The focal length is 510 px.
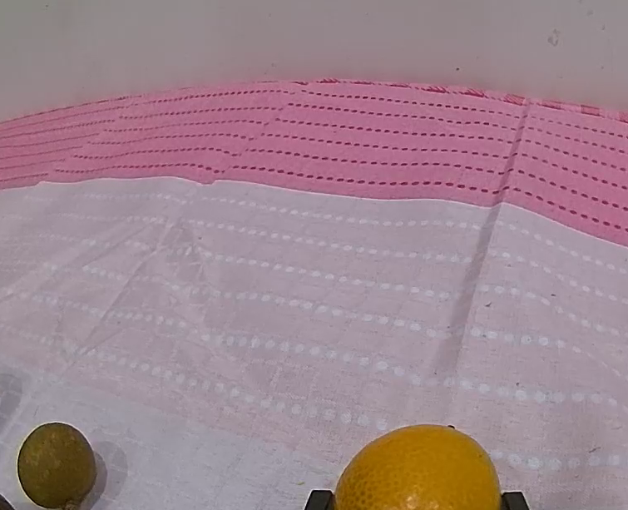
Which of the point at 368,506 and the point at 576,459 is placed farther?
the point at 576,459

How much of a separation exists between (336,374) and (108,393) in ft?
0.274

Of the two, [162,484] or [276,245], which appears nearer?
[162,484]

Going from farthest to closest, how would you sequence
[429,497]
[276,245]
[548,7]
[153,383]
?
[548,7], [276,245], [153,383], [429,497]

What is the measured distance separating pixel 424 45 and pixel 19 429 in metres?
0.334

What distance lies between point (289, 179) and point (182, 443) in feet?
0.545

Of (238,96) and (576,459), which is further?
(238,96)

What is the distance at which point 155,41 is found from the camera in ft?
1.368

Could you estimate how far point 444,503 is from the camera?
3.56 inches

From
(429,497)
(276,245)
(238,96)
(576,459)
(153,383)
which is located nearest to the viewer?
(429,497)

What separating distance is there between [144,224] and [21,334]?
8.7cm

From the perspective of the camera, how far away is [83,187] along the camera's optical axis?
31.9cm

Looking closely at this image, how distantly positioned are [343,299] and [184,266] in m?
0.079

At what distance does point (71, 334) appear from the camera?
0.667 ft

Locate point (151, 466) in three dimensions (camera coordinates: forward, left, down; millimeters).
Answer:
(140, 52, 61)

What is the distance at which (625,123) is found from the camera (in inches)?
11.53

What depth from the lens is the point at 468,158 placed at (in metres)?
0.274

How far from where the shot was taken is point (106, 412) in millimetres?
161

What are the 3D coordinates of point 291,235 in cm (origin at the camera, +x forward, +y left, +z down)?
(23.5, 1.0, -0.9)

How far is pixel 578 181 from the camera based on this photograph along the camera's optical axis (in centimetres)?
24.6

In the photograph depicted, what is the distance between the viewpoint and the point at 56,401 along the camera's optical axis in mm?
171

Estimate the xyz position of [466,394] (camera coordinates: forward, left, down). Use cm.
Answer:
(14.3, -4.6, 4.2)
